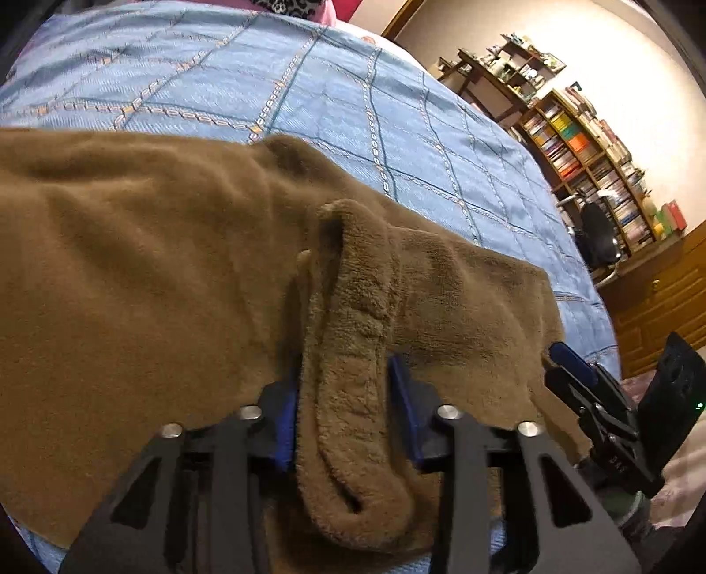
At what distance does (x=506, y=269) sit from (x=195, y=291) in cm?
20.4

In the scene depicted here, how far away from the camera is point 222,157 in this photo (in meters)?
0.141

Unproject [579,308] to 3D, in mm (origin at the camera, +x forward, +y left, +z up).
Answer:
(406, -469, -36)

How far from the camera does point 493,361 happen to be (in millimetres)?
136

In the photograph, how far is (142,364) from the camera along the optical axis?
0.287 feet

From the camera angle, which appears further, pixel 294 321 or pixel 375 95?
pixel 375 95

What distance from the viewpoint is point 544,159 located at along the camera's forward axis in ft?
5.705

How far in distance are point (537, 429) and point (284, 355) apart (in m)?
0.110

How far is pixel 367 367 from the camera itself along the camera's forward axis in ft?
0.310

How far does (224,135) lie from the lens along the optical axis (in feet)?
0.594

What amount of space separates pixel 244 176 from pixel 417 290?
11.7 cm

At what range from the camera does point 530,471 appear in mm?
47

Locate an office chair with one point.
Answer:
(600, 234)

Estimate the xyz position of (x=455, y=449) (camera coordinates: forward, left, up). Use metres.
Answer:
(0.059, -0.028, -0.042)

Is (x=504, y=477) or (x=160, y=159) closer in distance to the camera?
(x=504, y=477)

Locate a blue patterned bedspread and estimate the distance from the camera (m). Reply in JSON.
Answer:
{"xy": [309, 88], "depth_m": 0.282}

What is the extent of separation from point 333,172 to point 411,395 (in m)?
0.147

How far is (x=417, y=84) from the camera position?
45.0 cm

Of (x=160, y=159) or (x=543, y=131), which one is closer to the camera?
(x=160, y=159)
